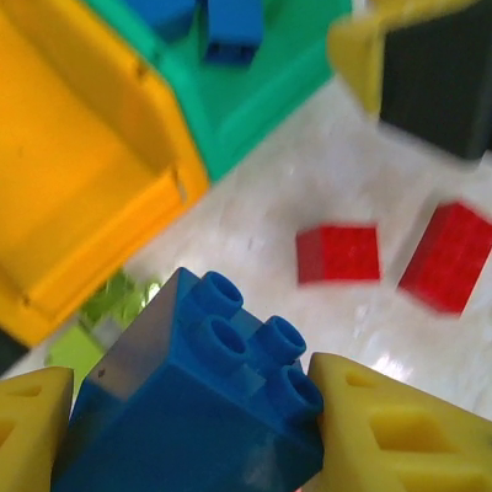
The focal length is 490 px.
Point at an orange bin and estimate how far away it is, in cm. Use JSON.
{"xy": [23, 151], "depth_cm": 27.6}
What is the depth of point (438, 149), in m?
0.17
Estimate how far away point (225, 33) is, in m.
0.27
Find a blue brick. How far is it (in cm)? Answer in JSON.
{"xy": [199, 410], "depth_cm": 7.2}
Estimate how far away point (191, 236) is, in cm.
28.2
